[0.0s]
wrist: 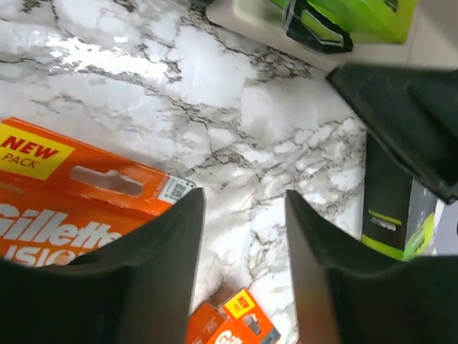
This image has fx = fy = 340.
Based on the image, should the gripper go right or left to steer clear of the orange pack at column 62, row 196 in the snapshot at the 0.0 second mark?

Right

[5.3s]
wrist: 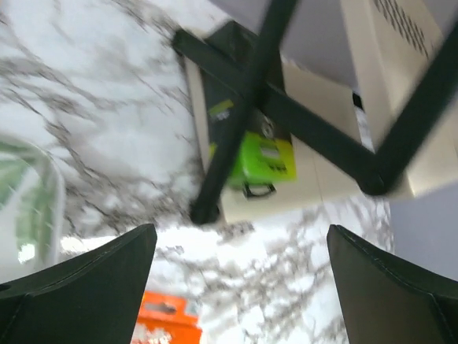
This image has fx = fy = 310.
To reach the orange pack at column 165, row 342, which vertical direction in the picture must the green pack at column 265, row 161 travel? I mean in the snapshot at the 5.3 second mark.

Down

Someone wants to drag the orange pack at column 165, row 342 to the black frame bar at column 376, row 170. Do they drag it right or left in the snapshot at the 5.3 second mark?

Right

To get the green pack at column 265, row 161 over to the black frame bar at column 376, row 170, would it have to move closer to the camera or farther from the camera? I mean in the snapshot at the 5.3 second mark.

Closer

